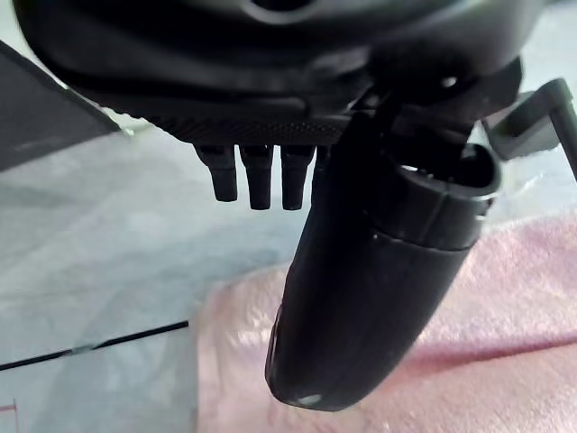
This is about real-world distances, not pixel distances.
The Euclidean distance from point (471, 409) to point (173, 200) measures 302 millimeters.
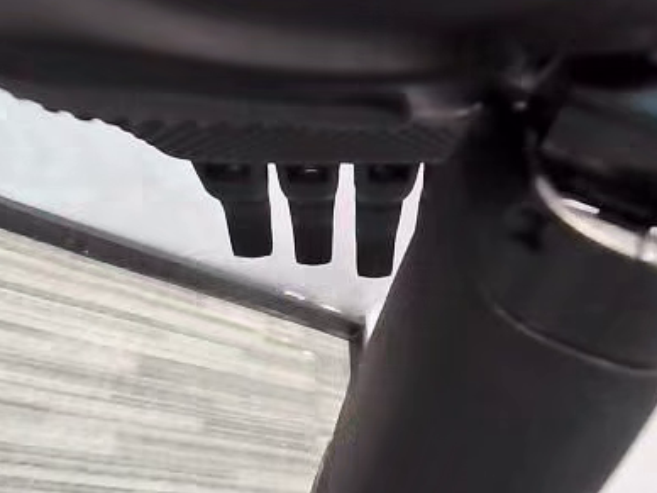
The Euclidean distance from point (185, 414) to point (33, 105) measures 423 millimeters.
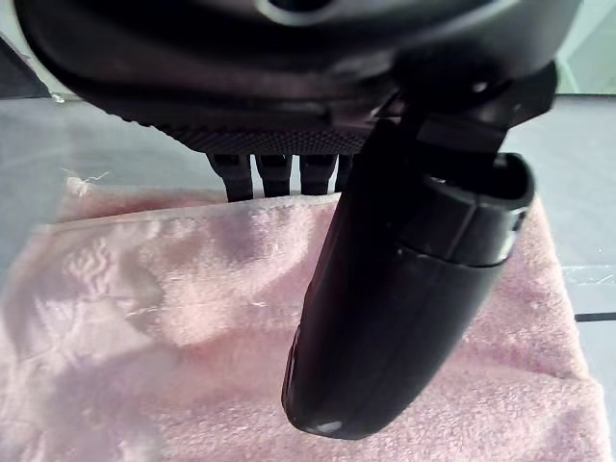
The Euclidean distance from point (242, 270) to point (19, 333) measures 106 millimeters.
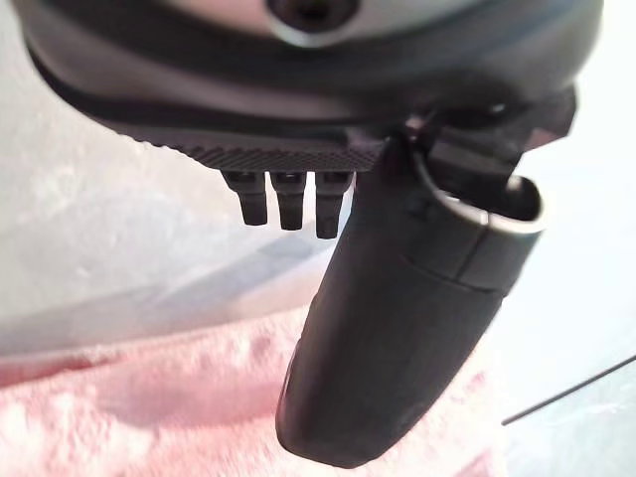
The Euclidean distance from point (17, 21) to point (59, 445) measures 275 millimeters.
